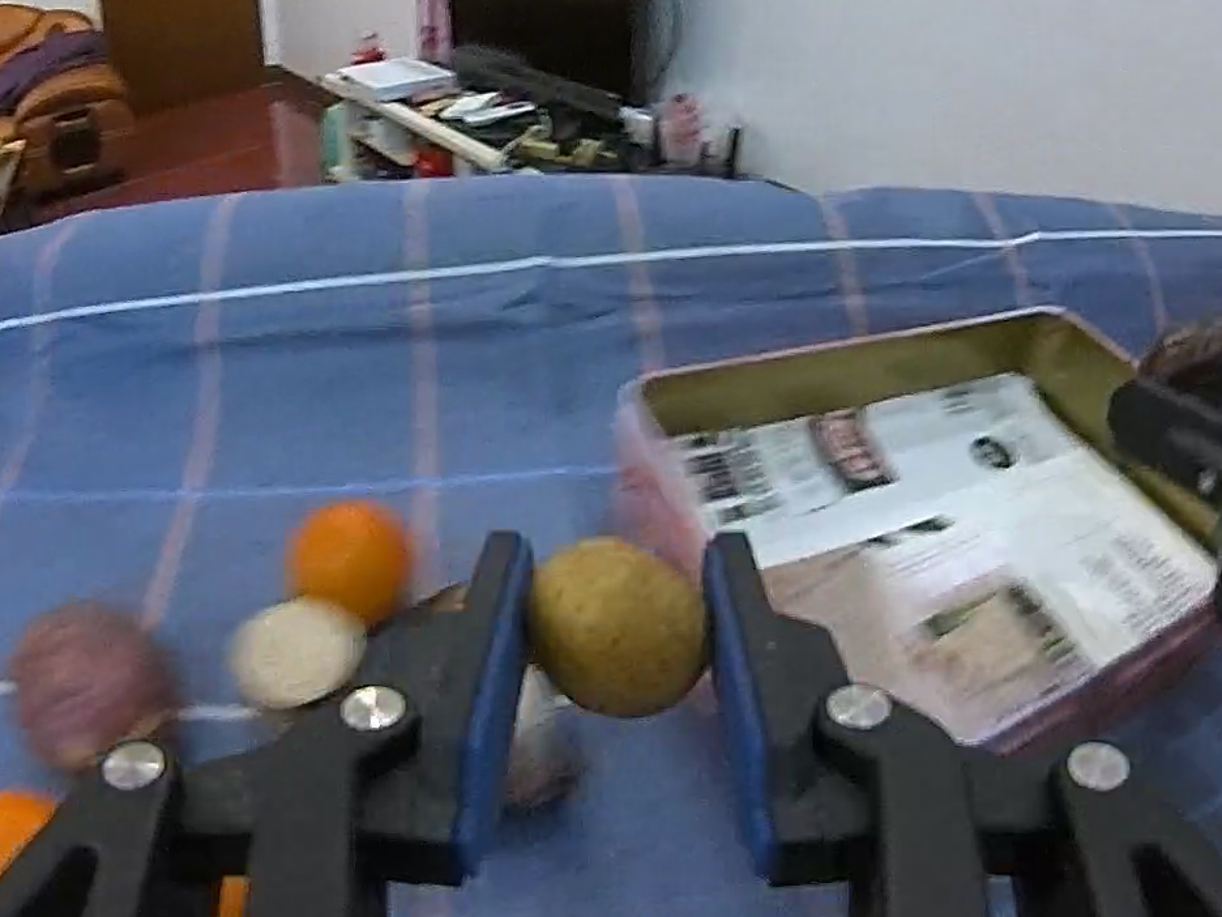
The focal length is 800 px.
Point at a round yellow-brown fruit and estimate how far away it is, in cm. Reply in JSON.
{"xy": [620, 638], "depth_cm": 10.1}
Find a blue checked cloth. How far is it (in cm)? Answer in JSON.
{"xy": [119, 396], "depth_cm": 28.6}
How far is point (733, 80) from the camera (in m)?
1.505
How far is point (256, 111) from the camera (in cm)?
351.7
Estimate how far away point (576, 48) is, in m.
1.620
